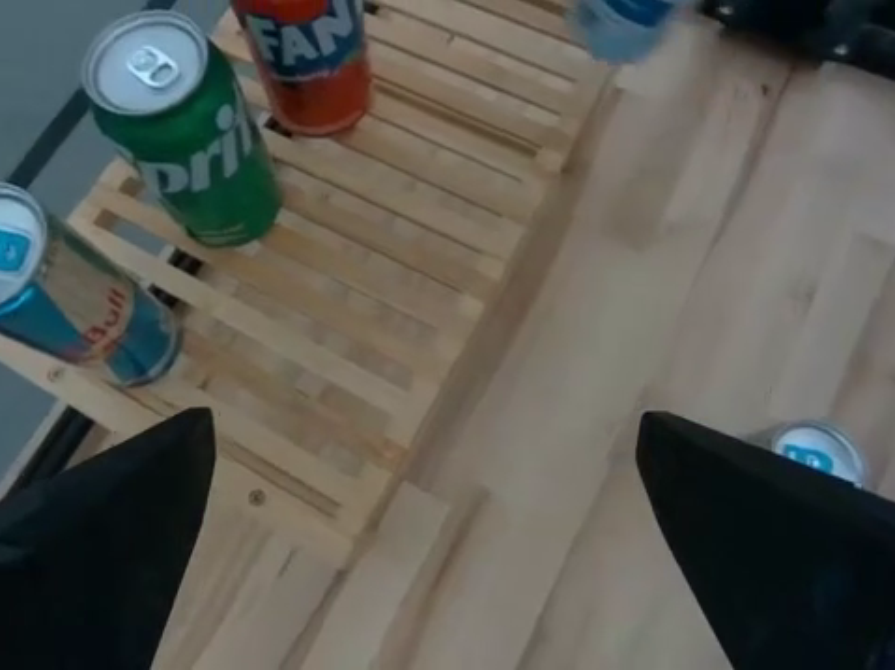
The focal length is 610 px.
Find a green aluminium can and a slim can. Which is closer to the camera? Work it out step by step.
Green aluminium can: pixel (161, 81), depth ≈ 25.0 cm
Slim can: pixel (2, 267), depth ≈ 21.8 cm
Compare the depths: 21.8 < 25.0
Answer: slim can
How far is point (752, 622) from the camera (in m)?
0.08
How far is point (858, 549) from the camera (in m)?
0.07
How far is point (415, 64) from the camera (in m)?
0.39
